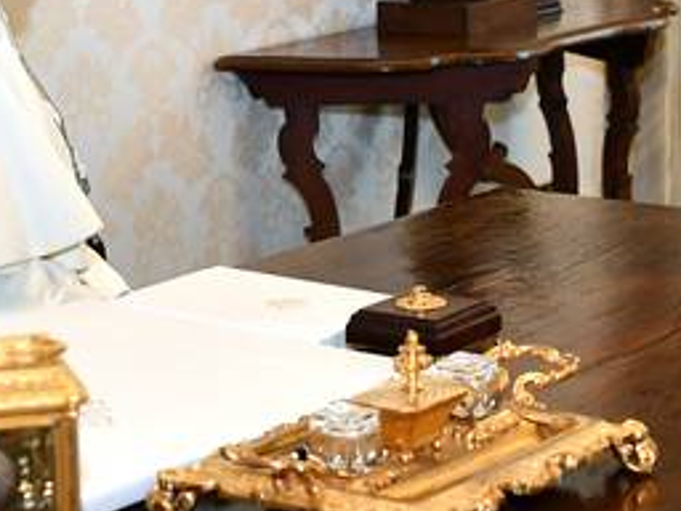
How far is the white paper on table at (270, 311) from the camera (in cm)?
240.2
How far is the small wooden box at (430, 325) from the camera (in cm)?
225.6
